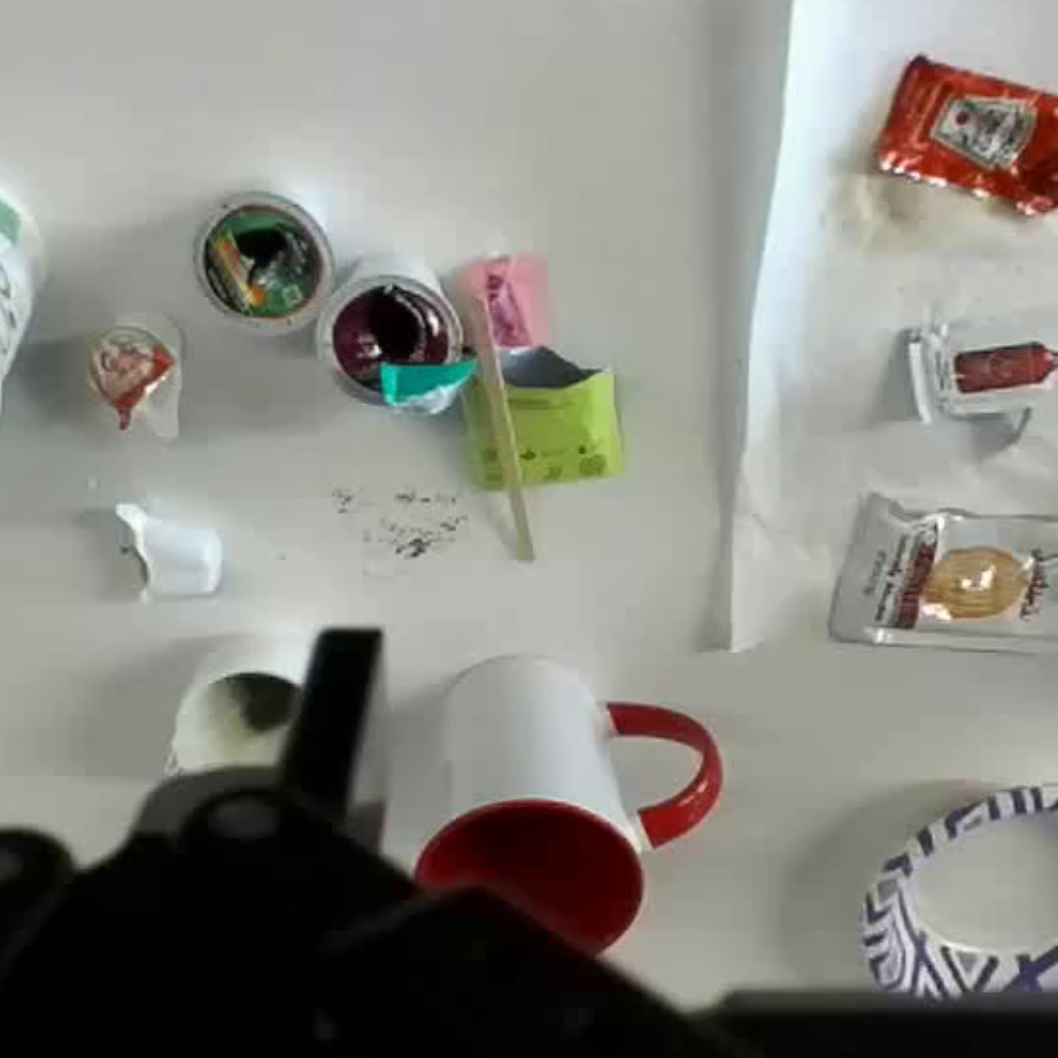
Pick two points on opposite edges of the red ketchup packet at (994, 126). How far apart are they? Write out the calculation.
Real size ≈ 4.0 cm
Edges: (975, 194), (1008, 81)
Size in the image = √((1008 - 975)² + (194 - 81)²) = 118 px
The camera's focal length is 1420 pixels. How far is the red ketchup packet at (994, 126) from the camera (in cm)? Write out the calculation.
Depth = focal length · real size / size in the image = 1420 · 4.0 / 118 = 48.1 cm
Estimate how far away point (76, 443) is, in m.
0.566
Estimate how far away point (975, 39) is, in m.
0.491
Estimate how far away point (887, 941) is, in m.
0.659
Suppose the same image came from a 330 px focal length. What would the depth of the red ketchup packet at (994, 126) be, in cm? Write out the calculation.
Depth = focal length · real size / size in the image = 330 · 4.0 / 118 = 11.2 cm
